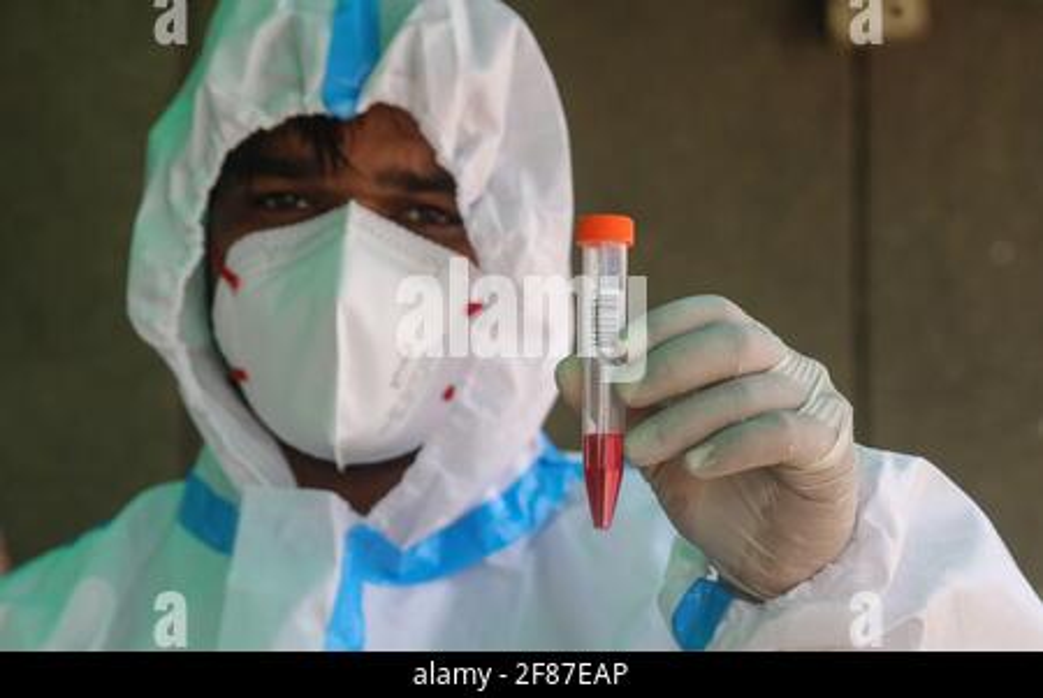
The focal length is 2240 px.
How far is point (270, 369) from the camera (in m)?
0.794
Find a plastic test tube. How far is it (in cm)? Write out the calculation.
Pixel: (603, 355)
Edges: (601, 527), (603, 214)
Span in the image = √((603 − 601)² + (527 − 214)²) = 313 px
True span ≈ 8.4 cm
Distance from the camera = focal length × true span ÷ span in the image = 2240 × 8.4 ÷ 313 = 60.1 cm
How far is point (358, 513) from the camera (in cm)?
81.6
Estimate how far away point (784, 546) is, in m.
0.649
